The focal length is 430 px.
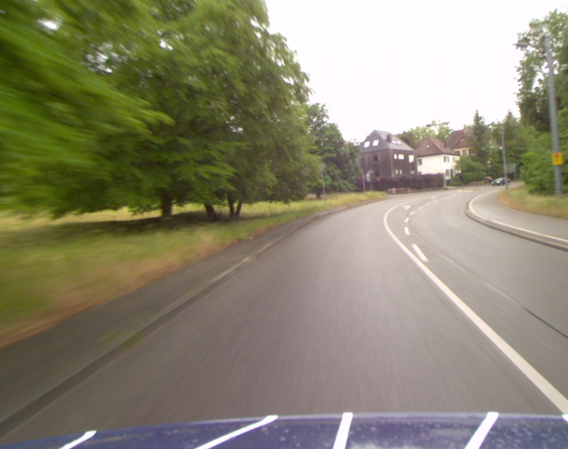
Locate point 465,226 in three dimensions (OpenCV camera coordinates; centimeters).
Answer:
(815, 11, 1805)

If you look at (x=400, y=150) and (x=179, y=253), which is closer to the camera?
(x=179, y=253)

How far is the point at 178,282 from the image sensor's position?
8657 mm

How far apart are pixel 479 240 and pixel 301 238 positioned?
20.5ft

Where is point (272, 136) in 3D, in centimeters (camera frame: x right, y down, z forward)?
(-31, -362, 1770)

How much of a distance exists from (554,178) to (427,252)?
19319 millimetres

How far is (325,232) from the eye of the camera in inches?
703

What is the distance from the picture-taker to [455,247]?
12012 millimetres

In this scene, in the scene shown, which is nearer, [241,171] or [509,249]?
[509,249]

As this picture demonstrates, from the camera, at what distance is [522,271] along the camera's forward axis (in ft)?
26.6

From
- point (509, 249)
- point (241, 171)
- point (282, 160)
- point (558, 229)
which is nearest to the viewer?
point (509, 249)

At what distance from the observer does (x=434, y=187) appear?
73.2 m

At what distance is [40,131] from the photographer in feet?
15.8

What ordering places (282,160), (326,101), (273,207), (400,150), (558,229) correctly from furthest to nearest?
(400,150)
(326,101)
(273,207)
(282,160)
(558,229)

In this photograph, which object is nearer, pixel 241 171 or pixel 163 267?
pixel 163 267

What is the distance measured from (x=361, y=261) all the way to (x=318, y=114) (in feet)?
154

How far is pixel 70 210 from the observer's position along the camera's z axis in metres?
15.1

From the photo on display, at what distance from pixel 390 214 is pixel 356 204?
11.5m

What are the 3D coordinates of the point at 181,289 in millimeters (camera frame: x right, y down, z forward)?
(-1696, 1118, 7974)

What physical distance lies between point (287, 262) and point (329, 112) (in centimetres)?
5058

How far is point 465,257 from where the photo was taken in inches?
402

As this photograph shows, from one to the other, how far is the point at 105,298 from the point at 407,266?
5.88 meters

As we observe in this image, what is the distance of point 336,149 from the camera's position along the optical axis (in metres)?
53.9
